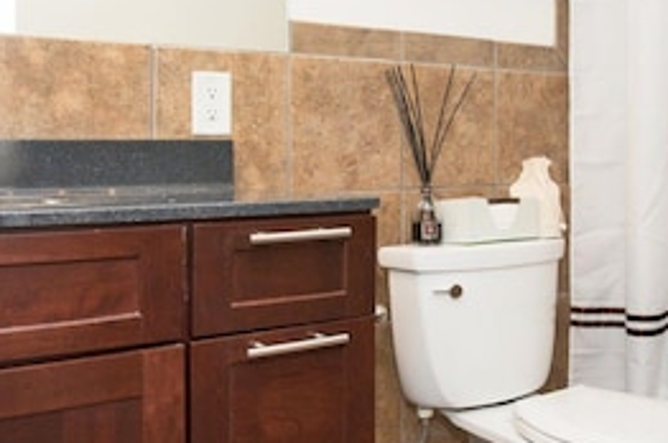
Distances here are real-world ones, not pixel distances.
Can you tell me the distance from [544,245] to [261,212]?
78 cm

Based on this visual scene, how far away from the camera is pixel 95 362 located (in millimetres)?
1097

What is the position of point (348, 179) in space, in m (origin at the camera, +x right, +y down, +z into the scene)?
(0.03, -0.09, 1.81)

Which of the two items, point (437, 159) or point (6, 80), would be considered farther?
point (437, 159)

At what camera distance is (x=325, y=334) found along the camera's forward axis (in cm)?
128

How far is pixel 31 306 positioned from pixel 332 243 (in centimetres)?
44

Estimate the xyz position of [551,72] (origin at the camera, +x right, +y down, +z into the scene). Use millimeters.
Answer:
(580, -396, 2125)

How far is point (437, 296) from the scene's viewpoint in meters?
1.66

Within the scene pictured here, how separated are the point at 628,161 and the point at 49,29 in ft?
4.48

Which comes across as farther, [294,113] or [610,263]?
[610,263]

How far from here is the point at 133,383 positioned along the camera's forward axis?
1.12 m

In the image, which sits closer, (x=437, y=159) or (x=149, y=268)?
(x=149, y=268)

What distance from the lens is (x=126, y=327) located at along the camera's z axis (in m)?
1.12

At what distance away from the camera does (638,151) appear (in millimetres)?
1941

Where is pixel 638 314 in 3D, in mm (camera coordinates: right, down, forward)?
(753, 228, 1991)

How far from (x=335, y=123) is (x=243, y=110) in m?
0.21

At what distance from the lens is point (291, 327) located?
1249 mm

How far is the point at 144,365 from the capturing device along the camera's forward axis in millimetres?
1129

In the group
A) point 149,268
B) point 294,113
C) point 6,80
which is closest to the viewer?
point 149,268

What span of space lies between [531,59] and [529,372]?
817 millimetres

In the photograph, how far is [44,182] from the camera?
1.49 m

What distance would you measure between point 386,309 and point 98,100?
0.77 metres

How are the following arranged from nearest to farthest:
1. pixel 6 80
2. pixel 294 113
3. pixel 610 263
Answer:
pixel 6 80 → pixel 294 113 → pixel 610 263
